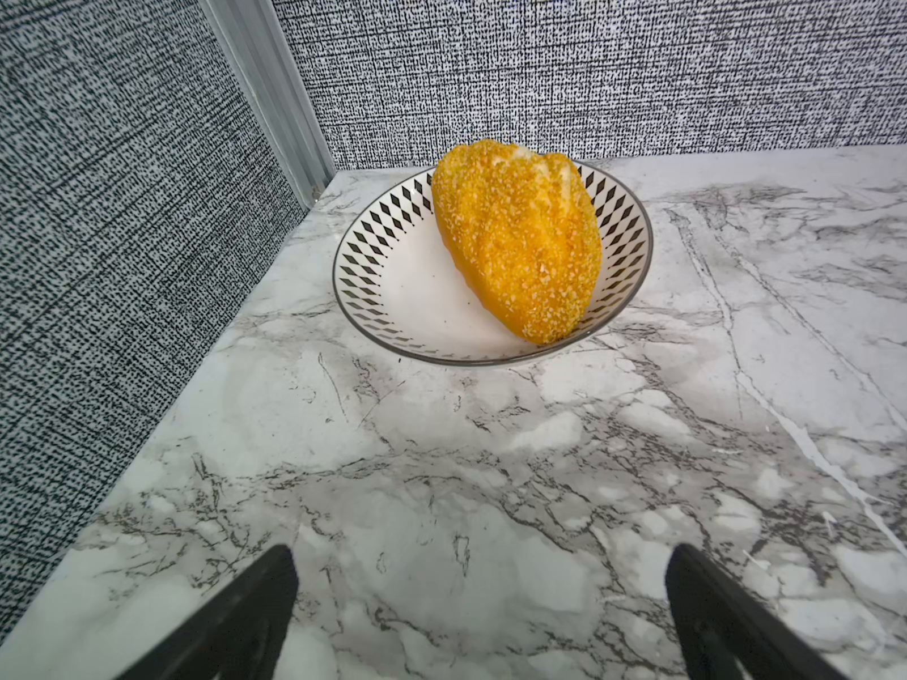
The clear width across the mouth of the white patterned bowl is 7 inches.
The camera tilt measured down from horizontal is 49 deg.
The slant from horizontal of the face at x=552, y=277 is 44 deg.
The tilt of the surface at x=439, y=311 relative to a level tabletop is 6 deg.
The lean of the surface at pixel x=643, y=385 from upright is 90 deg.
